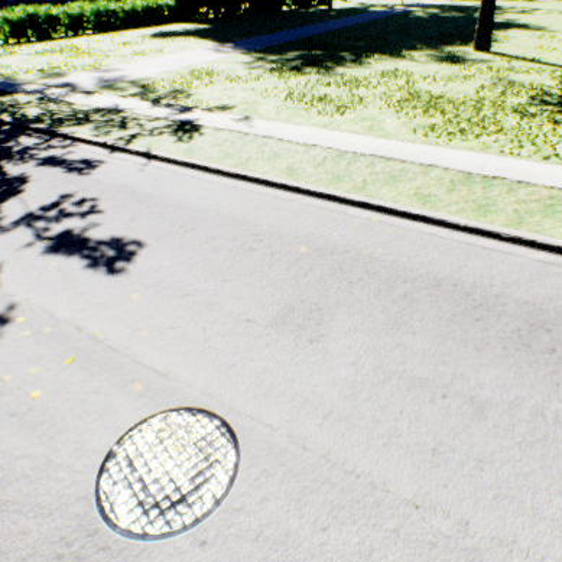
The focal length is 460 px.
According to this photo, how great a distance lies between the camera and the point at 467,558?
342 centimetres

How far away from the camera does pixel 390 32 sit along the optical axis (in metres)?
27.5

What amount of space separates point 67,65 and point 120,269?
18.2 metres

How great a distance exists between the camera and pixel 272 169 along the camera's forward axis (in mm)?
9036

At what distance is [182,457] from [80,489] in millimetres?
794

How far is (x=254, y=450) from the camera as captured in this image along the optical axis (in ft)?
13.8

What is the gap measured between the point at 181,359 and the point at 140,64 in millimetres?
19204

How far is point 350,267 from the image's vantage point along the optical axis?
6319mm

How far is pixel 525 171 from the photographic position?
8430mm

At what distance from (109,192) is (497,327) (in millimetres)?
7026

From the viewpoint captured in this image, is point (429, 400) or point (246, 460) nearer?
point (246, 460)

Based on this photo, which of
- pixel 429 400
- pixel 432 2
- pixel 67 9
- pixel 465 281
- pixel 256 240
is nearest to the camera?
pixel 429 400

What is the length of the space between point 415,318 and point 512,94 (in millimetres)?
11875

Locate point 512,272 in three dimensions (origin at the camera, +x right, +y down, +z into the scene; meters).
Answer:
(3.11, -0.15, 6.03)

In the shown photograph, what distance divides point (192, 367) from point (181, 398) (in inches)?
15.1

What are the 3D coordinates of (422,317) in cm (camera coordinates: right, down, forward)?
(167, 38, 542)

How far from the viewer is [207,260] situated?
6652 mm

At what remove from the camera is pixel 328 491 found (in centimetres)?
388

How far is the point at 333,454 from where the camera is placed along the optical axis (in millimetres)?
4126

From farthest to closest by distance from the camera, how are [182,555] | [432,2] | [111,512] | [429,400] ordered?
[432,2]
[429,400]
[111,512]
[182,555]

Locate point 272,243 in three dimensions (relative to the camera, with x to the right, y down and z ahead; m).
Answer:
(-0.11, -0.61, 6.95)

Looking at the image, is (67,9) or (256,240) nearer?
(256,240)

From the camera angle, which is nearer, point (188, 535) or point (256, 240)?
point (188, 535)
